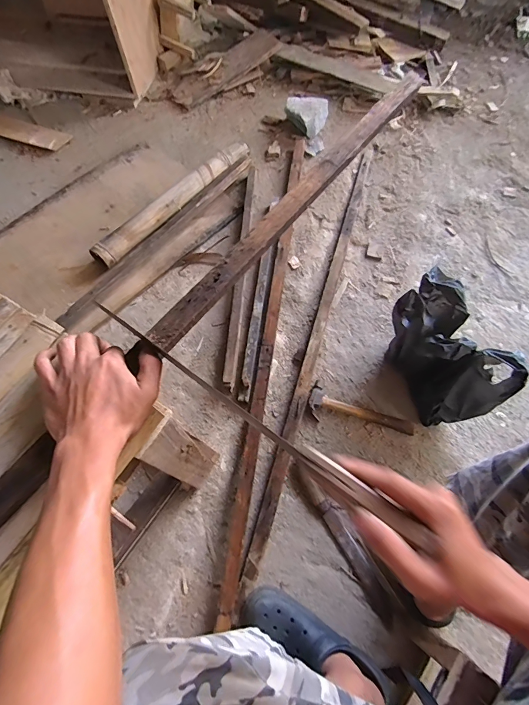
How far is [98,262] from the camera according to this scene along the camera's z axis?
3.047ft

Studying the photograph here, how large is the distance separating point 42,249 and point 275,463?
84.3 centimetres

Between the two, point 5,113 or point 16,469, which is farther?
point 5,113

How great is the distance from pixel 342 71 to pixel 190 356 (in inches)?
43.02

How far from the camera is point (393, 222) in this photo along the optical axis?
3.447ft

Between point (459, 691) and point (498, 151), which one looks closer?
point (459, 691)

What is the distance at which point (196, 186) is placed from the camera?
100.9cm

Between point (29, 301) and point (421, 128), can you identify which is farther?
point (421, 128)

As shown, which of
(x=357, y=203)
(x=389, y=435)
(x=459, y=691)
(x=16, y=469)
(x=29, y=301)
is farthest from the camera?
(x=357, y=203)

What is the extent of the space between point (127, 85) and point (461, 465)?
158.0cm

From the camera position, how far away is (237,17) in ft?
4.093

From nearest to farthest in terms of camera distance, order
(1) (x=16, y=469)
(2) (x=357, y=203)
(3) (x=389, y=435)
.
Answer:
(1) (x=16, y=469)
(3) (x=389, y=435)
(2) (x=357, y=203)

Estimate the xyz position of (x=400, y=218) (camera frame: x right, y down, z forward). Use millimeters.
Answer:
(404, -397, 1054)

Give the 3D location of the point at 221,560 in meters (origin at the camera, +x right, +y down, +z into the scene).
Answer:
(-0.086, 0.414, 0.707)

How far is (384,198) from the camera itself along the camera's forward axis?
1081mm

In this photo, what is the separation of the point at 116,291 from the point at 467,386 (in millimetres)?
840

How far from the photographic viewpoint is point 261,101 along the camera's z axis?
4.083 ft

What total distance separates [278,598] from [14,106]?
167.7 centimetres

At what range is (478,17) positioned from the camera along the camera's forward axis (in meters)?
1.332

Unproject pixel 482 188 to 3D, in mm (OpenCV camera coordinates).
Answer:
(690, -517, 1121)

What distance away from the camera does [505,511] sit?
522 mm

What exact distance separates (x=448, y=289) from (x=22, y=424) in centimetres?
73.4

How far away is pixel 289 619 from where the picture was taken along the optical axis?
2.014ft
